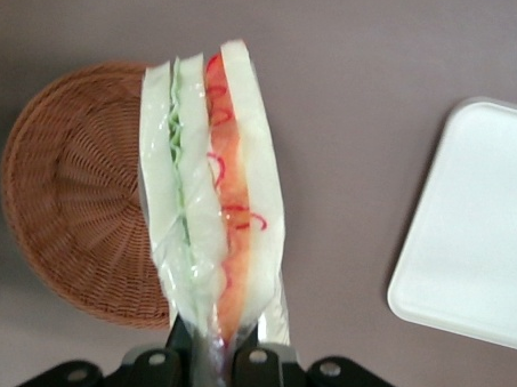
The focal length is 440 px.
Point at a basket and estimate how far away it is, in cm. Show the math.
Position in the image: (72, 209)
Opposite edges: (68, 74), (90, 313)
Apparent size = √((90 - 68)² + (313 - 74)²) = 240 px
Actual size ≈ 26.4 cm
Depth = focal length × actual size / apparent size = 440 × 26.4 / 240 = 48.4 cm
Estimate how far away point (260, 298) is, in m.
0.14
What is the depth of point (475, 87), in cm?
45.5
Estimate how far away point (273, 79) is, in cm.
46.9
